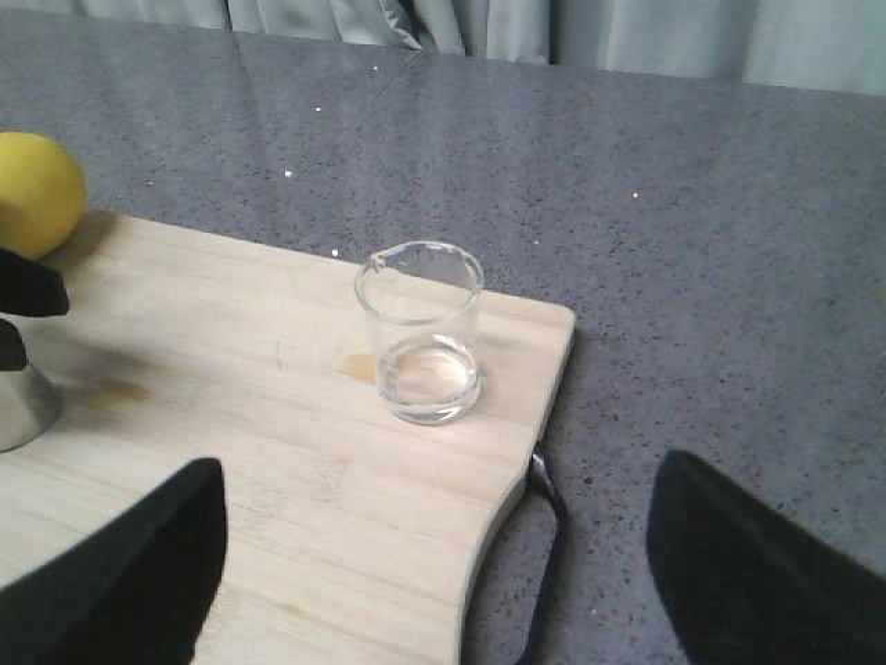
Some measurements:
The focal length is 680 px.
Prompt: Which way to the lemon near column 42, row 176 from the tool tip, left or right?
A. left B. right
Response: A

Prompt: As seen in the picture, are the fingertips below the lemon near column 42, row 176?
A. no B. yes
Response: B

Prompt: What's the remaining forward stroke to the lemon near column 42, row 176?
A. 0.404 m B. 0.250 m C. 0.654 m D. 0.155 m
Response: B

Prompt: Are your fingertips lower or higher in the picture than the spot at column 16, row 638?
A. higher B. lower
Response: A

